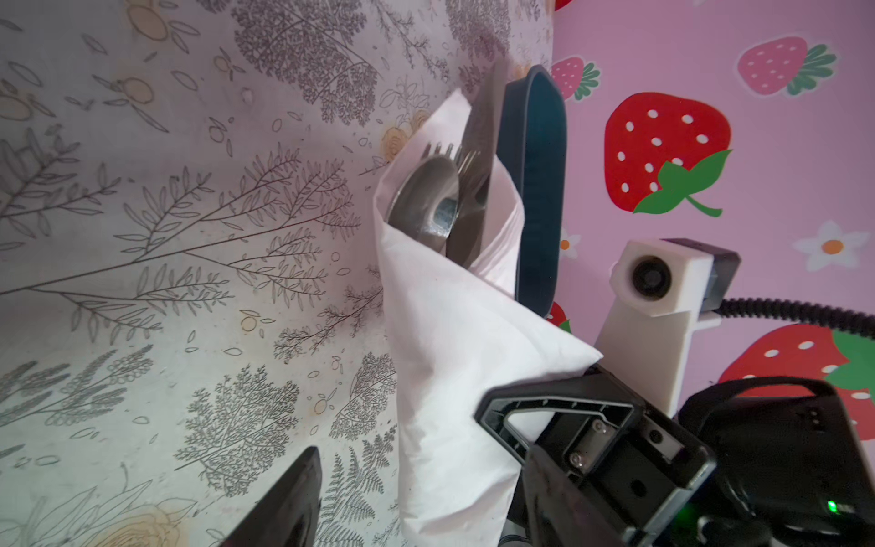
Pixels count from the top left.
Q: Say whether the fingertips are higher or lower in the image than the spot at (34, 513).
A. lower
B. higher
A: B
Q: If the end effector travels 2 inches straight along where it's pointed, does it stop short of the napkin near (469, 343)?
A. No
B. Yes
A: A
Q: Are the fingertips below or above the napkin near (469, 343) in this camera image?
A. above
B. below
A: B
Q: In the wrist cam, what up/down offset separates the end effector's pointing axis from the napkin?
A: Up by 0.6 inches.
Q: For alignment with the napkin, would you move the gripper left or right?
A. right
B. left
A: A
